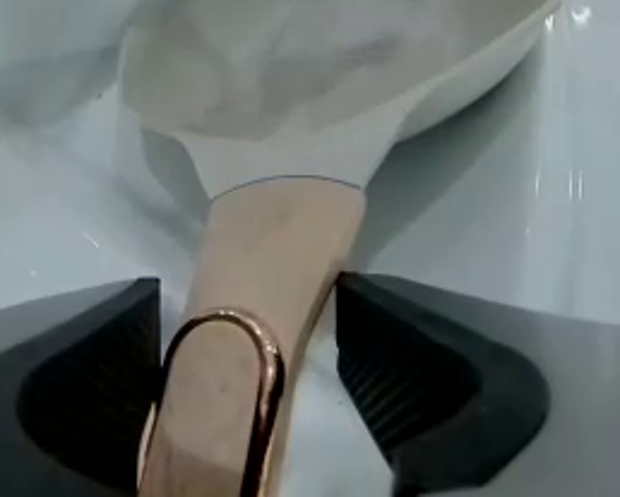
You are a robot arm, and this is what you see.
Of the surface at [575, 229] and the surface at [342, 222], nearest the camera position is the surface at [342, 222].
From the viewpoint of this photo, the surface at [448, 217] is 6.4 inches away.
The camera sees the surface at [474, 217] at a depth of 6.3 inches.
